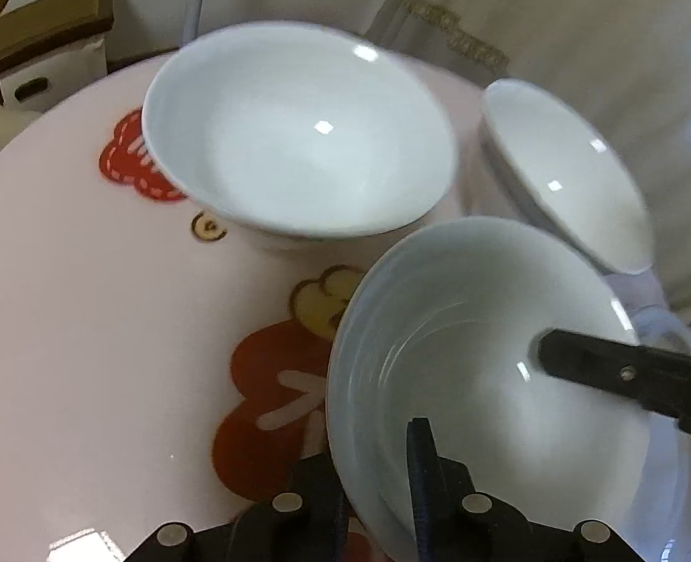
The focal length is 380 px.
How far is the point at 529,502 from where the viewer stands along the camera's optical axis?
4.76 inches

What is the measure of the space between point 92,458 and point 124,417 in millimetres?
22

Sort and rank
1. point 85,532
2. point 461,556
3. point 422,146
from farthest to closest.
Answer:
point 422,146 → point 85,532 → point 461,556

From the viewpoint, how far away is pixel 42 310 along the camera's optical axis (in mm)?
134

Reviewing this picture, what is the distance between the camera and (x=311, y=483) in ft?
0.262

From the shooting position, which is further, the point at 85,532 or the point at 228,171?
the point at 228,171

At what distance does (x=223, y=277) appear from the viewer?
0.167m

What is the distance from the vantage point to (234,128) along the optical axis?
18.5 centimetres

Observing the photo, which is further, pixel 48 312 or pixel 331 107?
pixel 331 107

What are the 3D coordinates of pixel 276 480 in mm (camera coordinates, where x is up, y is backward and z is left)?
(-78, -137, 29)

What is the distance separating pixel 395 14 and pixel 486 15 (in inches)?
17.85

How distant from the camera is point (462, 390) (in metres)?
0.149

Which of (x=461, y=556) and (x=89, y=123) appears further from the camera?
(x=89, y=123)

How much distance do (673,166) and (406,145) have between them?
34.97 inches

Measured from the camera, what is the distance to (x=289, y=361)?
0.525 feet

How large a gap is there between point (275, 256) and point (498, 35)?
1159 millimetres

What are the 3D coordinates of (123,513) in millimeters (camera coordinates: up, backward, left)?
(-84, -110, 88)

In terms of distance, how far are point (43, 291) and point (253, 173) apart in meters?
0.117

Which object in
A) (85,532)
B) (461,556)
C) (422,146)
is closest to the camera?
(461,556)

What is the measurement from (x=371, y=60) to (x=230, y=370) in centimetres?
16.6

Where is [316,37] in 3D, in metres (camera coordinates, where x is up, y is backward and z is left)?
(0.130, -0.176, 0.017)

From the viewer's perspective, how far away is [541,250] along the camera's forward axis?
0.441 ft

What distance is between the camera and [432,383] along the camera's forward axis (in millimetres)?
145
